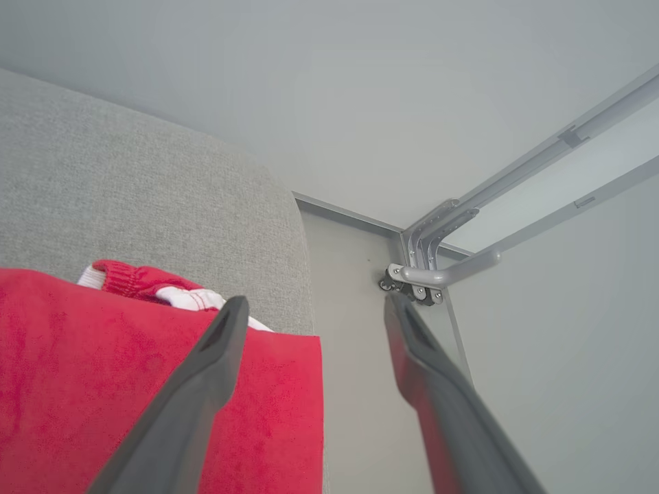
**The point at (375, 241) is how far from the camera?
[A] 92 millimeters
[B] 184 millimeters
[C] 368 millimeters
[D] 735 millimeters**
[D]

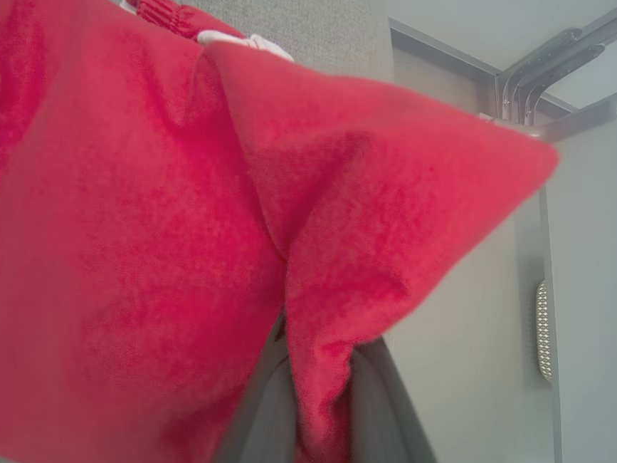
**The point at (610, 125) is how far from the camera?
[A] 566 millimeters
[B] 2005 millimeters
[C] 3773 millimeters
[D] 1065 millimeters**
[A]

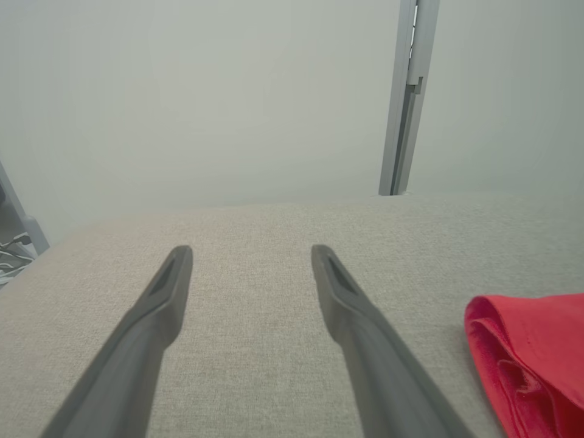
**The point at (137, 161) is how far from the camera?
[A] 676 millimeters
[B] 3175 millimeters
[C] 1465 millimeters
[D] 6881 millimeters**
[A]

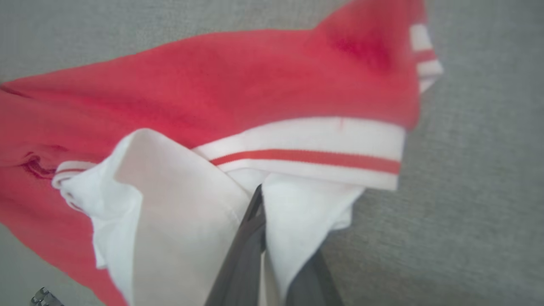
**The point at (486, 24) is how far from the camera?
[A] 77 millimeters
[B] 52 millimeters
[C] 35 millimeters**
[A]

